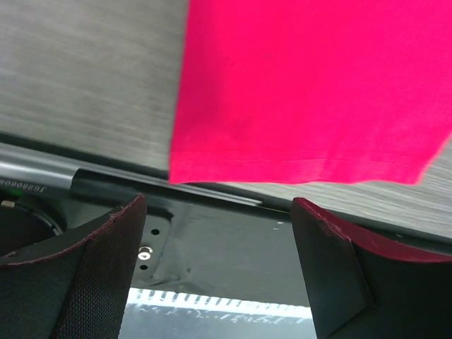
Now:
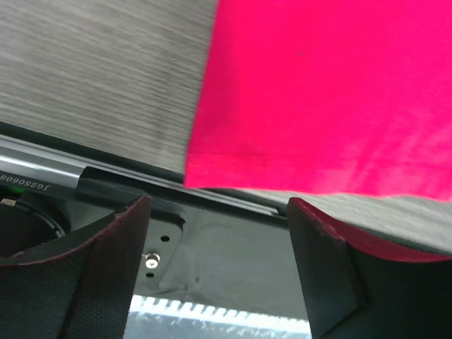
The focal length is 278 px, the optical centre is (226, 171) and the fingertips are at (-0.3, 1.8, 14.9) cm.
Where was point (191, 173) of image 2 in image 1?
[175, 170]
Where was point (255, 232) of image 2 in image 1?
[241, 223]
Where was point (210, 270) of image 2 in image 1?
[201, 260]
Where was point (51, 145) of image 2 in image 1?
[44, 150]
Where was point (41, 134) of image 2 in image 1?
[35, 140]
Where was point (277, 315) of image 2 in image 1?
[269, 301]
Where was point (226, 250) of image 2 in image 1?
[214, 241]
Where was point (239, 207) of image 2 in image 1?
[224, 200]
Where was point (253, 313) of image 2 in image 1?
[245, 301]
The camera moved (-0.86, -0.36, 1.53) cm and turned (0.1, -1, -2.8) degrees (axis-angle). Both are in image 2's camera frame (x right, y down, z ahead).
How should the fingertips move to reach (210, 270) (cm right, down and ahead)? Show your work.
In image 1: (201, 260)
Lens distortion: small
With the camera's turn undone = (201, 260) rotated by (-0.1, 1, 2.8) degrees = (202, 259)
Parallax in y = 259 - 270 = -11 px
Pixels from centre = 259 - 171 = 88 px
Depth = (focal length * move down - pixels from centre * move ahead) / parallax = (278 * (-0.36) - 88 * 1.53) / (-11) = (-100.08 - 134.64) / (-11) = -234.72 / (-11) = 21.3 cm
Right of the camera = (x - centre x) * depth / focal length = (210 - 226) * 21.3 / 278 = -1.2 cm
Down from the camera = (y - centre y) * depth / focal length = (270 - 171) * 21.3 / 278 = 7.6 cm
Offset = (right, down, depth) - fingertips = (-1.2, 7.6, 21.3) - (-0.3, 1.8, 14.9) = (-0.9, 5.8, 6.4) cm
Is that point where the fingertips would close? no
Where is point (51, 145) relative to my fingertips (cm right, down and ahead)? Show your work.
In image 1: (44, 150)
Lens distortion: small
With the camera's turn undone = (44, 150) rotated by (-0.1, 1, 2.8) degrees = (52, 142)
Parallax in y = 142 - 145 = -3 px, too small to triangulate
Depth: about 15.5 cm
Right of the camera: about -9.9 cm
Down from the camera: about -1.4 cm
Offset = (right, down, depth) - fingertips = (-9.9, -1.4, 15.5) - (-0.3, 1.8, 14.9) = (-9.6, -3.2, 0.6) cm
Is that point where the fingertips would close? no
